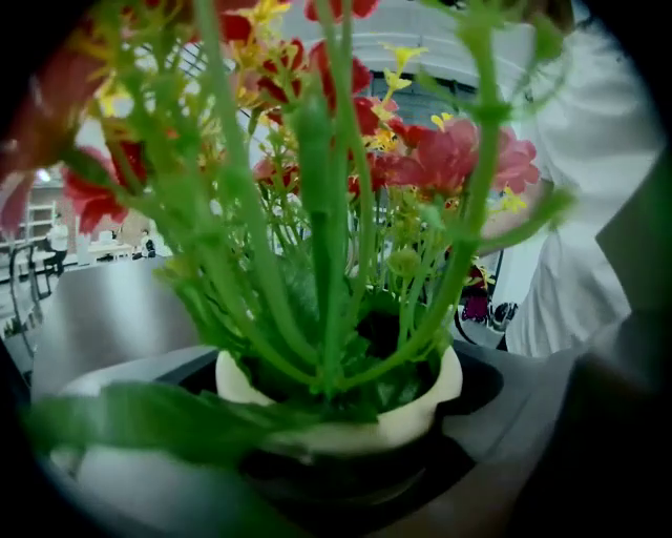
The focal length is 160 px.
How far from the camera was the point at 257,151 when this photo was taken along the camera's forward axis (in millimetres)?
2497
